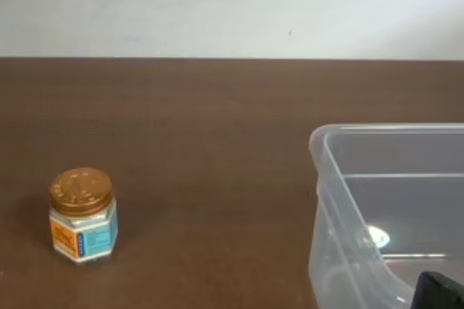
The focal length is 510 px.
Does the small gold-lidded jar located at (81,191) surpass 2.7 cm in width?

yes

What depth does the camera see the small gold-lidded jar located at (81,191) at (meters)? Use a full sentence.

The small gold-lidded jar located at (81,191) sits 0.324 m from the camera.

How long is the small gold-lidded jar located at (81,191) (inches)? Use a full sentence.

The object referred to as the small gold-lidded jar located at (81,191) is roughly 2.4 in long.

